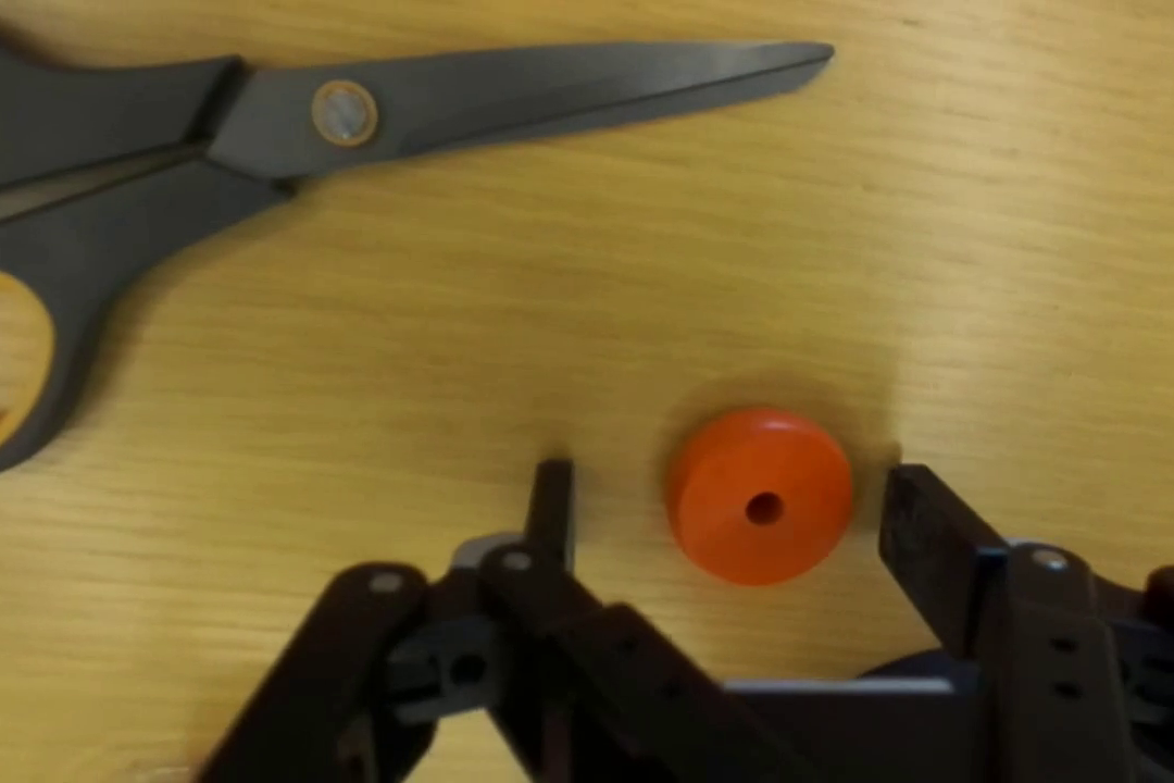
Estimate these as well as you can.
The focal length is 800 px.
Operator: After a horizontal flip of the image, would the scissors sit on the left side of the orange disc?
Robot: no
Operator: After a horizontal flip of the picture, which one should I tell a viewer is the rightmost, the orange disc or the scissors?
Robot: the scissors
